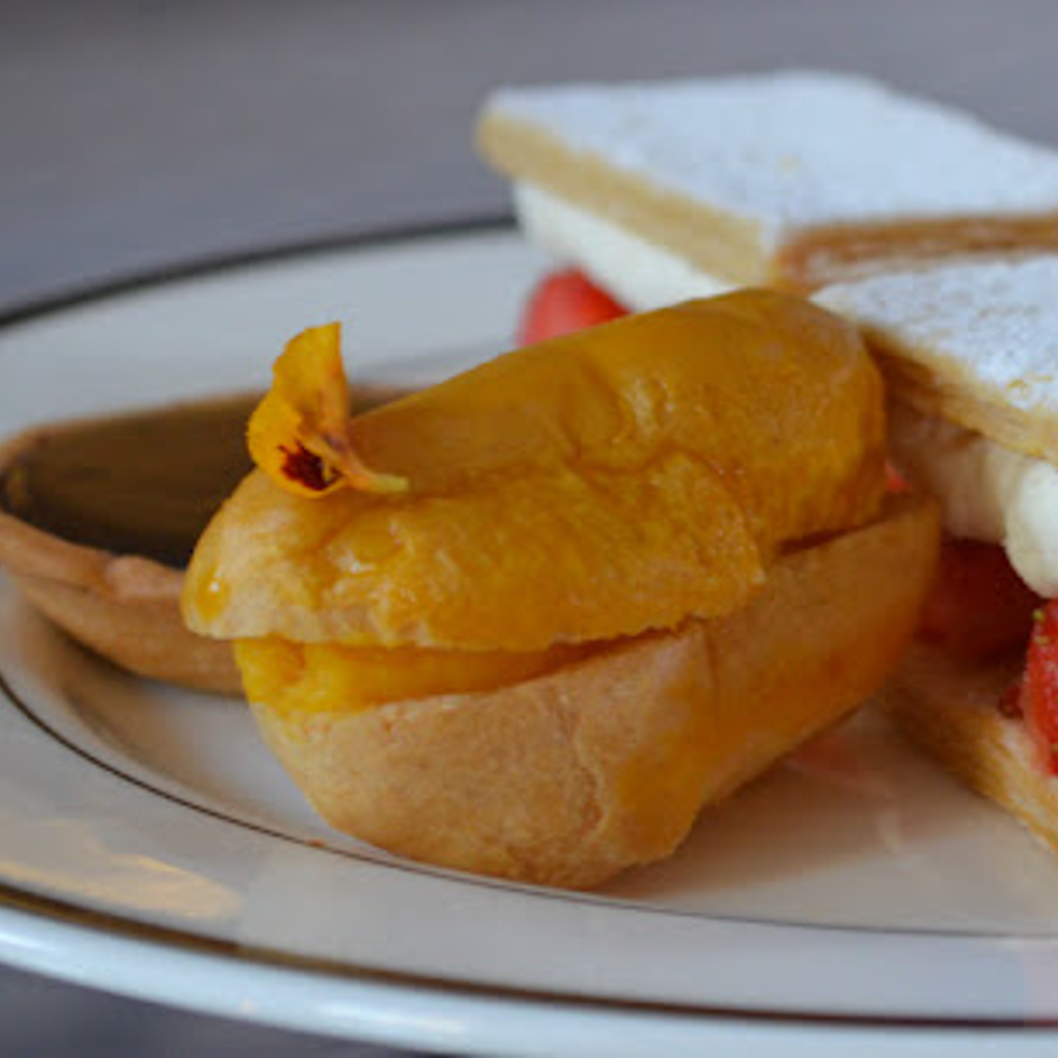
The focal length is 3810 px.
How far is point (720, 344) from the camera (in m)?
0.31
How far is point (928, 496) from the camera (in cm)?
32.6
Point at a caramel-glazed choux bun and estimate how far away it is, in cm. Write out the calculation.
Pixel: (565, 582)
Opposite edges: (247, 672), (931, 506)
Size in the image = √((931 - 247)² + (672 - 506)²) = 704 px
Real size ≈ 5.4 cm
Distance = focal length × real size / size in the image = 3810 × 5.4 / 704 = 29.2 cm
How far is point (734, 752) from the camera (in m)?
0.31
